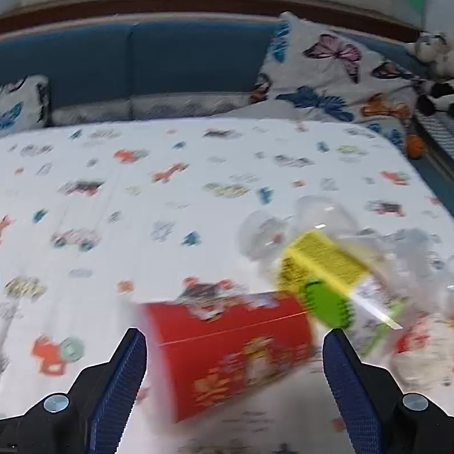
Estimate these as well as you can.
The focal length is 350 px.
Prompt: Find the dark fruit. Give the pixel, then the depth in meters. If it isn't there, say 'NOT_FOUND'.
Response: NOT_FOUND

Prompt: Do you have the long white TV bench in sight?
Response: Nope.

Prompt: At which pixel can you see a yellow-green carton, and how far away, in meters? If it isn't there, say 'NOT_FOUND'.
Response: (319,275), 0.256 m

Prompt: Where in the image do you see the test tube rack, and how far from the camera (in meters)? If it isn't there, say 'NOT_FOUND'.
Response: NOT_FOUND

